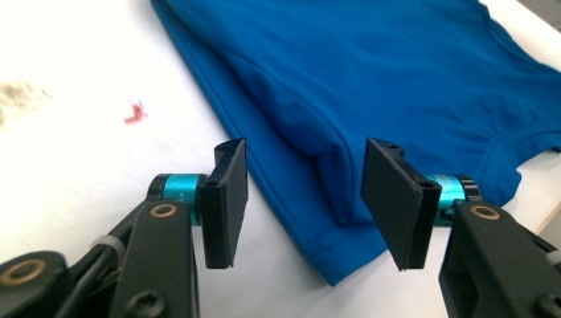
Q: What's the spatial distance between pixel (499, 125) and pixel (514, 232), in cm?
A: 19.7 cm
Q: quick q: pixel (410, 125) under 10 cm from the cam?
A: No
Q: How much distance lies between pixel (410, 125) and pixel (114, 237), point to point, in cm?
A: 17.6 cm
